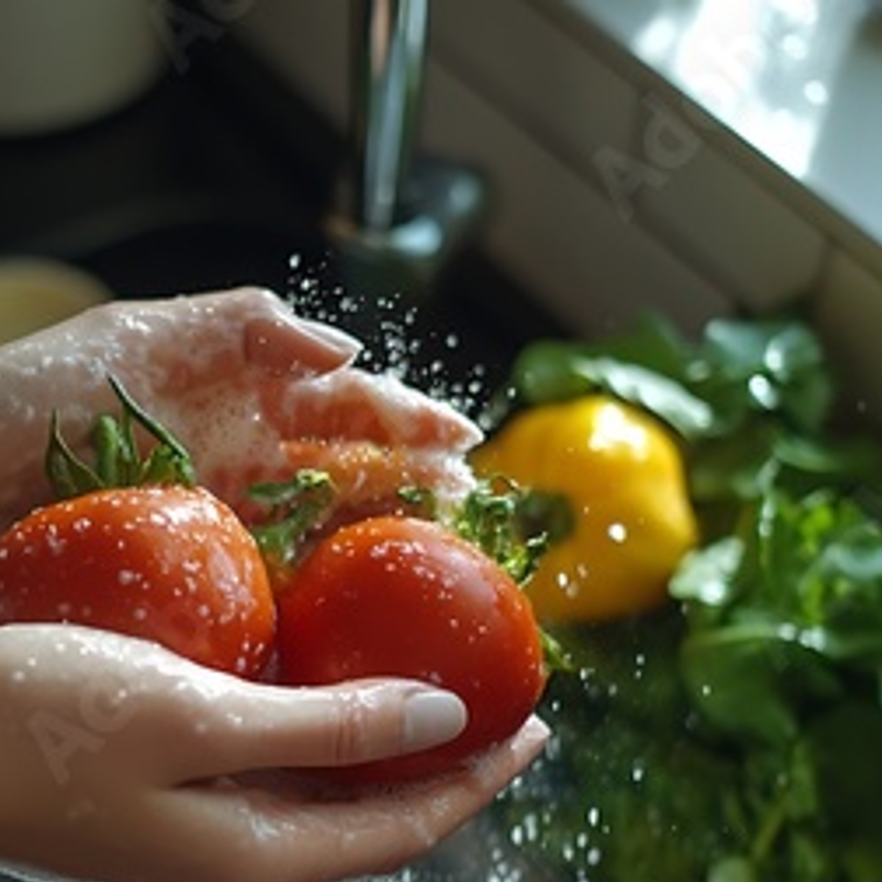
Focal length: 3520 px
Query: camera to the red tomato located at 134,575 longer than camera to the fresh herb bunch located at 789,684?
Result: No.
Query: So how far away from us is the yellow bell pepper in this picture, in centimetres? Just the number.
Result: 109.7
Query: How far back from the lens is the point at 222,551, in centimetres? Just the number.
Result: 91.4
